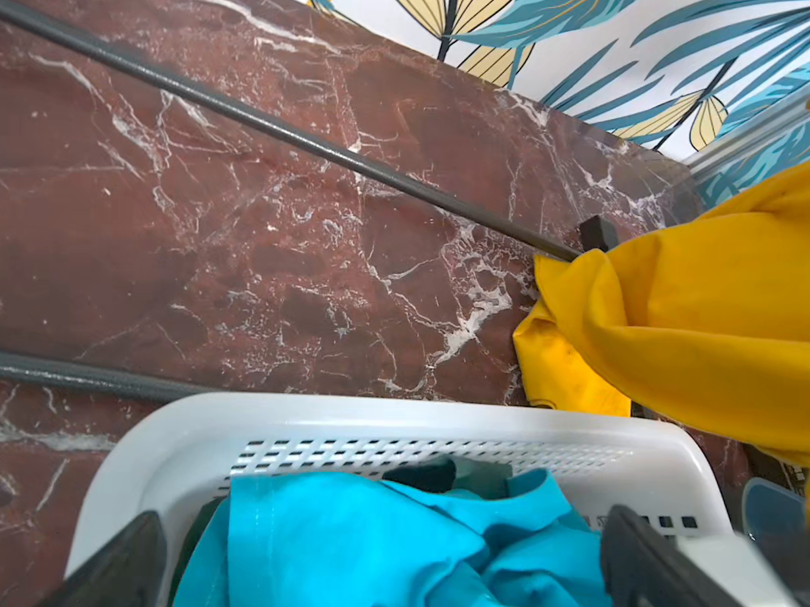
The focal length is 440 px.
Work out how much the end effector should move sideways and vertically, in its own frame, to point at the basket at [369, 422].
0.2 inches to the left / 1.8 inches down.
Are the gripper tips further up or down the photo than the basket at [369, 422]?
Down.
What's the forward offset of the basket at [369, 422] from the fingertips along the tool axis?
3.0 inches.
